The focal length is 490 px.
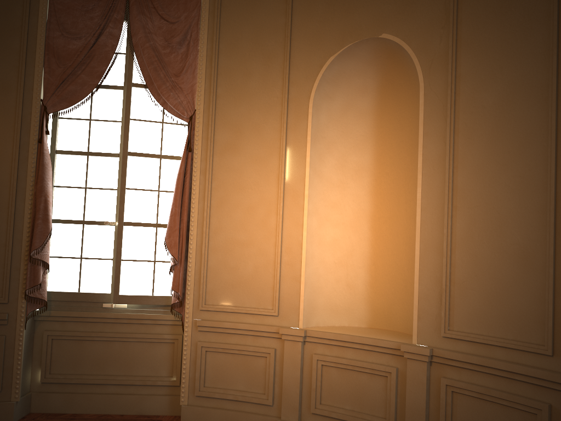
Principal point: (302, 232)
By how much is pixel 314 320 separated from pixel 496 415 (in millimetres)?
1536

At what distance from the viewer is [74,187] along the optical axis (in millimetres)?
4362

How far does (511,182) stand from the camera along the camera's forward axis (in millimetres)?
2918

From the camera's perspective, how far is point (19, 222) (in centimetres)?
404

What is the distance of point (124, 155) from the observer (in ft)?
14.0

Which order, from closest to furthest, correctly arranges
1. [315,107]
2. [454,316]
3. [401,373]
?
[454,316]
[401,373]
[315,107]

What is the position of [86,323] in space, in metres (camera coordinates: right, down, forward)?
(-1.92, 0.81, 4.32)

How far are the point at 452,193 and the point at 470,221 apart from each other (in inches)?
9.0

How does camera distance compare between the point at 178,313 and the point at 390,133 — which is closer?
the point at 390,133

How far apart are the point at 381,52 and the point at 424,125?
85 cm

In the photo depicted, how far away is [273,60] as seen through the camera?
13.4 feet

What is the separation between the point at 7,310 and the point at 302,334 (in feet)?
8.00

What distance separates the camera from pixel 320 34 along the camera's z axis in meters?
3.93

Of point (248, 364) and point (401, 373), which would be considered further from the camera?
point (248, 364)

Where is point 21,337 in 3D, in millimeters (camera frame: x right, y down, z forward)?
(-2326, 866, 4009)

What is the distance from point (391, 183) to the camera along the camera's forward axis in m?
4.02

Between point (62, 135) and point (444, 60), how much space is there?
3.32m

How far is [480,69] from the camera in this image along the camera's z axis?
3129mm

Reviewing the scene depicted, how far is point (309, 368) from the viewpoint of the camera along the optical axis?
3781 mm

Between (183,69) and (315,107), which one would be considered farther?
(183,69)

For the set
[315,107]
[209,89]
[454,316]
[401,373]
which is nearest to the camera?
[454,316]

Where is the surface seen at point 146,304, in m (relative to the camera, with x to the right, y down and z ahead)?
(-1.38, 0.63, 4.28)

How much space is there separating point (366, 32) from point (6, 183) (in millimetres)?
3165
